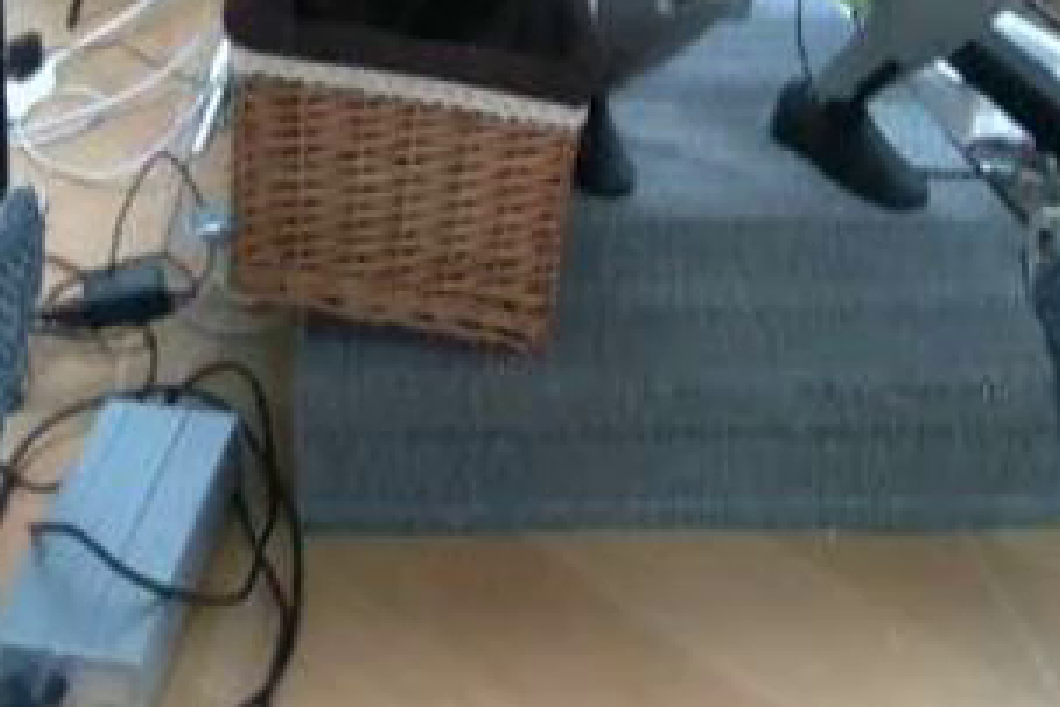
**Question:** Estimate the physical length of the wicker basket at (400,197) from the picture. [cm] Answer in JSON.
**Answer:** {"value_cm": 28.2}

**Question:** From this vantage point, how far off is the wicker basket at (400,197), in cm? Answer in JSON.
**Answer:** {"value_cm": 96.1}

